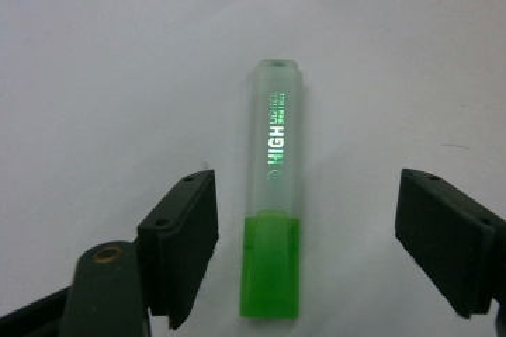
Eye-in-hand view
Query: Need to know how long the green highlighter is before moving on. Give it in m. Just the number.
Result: 0.118
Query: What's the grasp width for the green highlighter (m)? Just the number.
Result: 0.025
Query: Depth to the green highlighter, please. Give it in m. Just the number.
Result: 0.141
